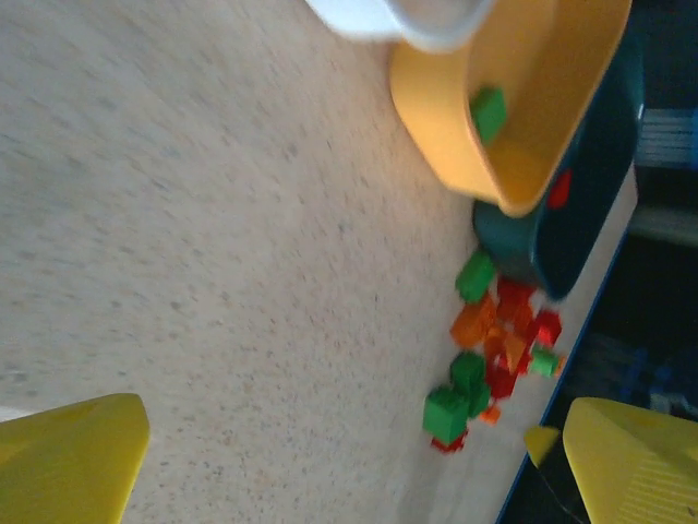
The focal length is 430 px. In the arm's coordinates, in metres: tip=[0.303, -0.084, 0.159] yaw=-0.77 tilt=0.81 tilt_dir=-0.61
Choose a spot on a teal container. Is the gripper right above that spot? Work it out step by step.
Teal container: pixel (546, 251)
Where the gripper would land: (124, 258)
Offset right in the image ≈ 0.409 m
Offset up in the image ≈ -0.087 m
Image right, in the arm's axes = (cos(yaw), sin(yaw)) = (cos(-0.77), sin(-0.77)) = (0.718, -0.696)
Image up, in the arm's axes = (-sin(yaw), cos(yaw)) = (0.696, 0.718)
Move = offset right × image right + offset up × image up = 0.409 × (0.718, -0.696) + (-0.087) × (0.696, 0.718) = (0.233, -0.347) m
Goal = tip + move = (0.303, -0.084) + (0.233, -0.347) = (0.536, -0.431) m
Length of the move = √(0.233² + (-0.347)²) = 0.418 m
Lined up (within 0.02 m)? 0.418 ≥ 0.02, so no
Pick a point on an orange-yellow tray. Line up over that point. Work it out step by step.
Orange-yellow tray: pixel (546, 51)
Where the gripper would land: (124, 258)
Offset right in the image ≈ 0.363 m
Offset up in the image ≈ 0.108 m
Image right, in the arm's axes = (cos(yaw), sin(yaw)) = (cos(-0.77), sin(-0.77)) = (0.718, -0.696)
Image up, in the arm's axes = (-sin(yaw), cos(yaw)) = (0.696, 0.718)
Move = offset right × image right + offset up × image up = 0.363 × (0.718, -0.696) + 0.108 × (0.696, 0.718) = (0.336, -0.175) m
Goal = tip + move = (0.303, -0.084) + (0.336, -0.175) = (0.639, -0.259) m
Length of the move = √(0.336² + (-0.175)²) = 0.379 m
Lined up already (within 0.02 m)? 0.379 ≥ 0.02, so no
